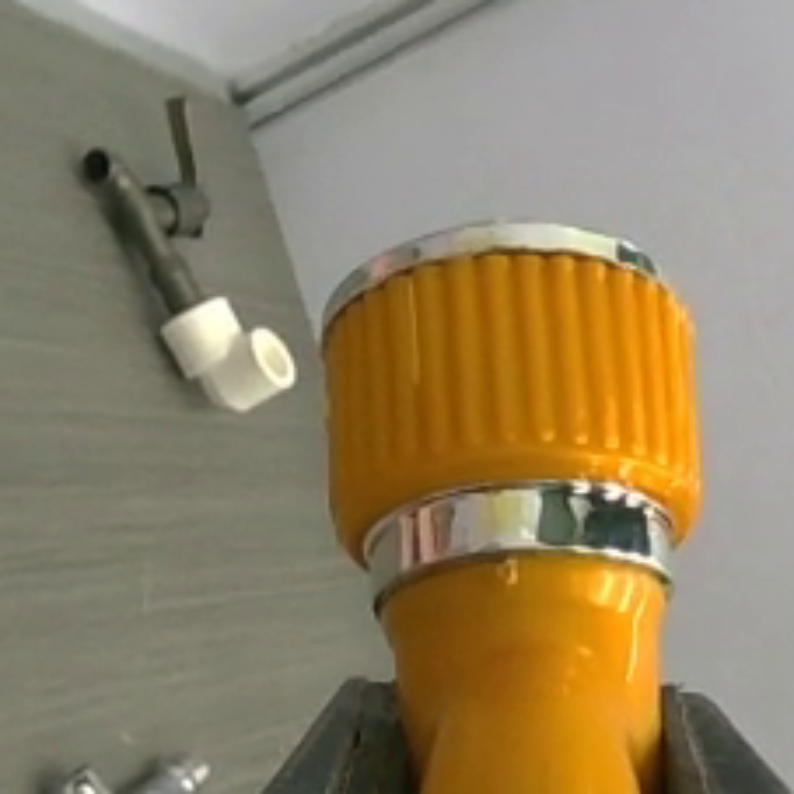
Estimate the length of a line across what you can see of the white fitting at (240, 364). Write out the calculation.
True span: about 6.0 cm
Edge pixels: (187, 311), (271, 395)
Span in the image = sqrt((271 - 187)^2 + (395 - 311)^2) = 119 px
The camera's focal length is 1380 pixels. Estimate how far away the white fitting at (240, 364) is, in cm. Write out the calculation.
Depth = focal length * true span / span in the image = 1380 * 6.0 / 119 = 69.6 cm
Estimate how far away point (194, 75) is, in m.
0.87
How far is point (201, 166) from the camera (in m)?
0.81
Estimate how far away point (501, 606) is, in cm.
12.3
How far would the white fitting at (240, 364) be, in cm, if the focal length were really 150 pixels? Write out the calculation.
Depth = focal length * true span / span in the image = 150 * 6.0 / 119 = 7.6 cm
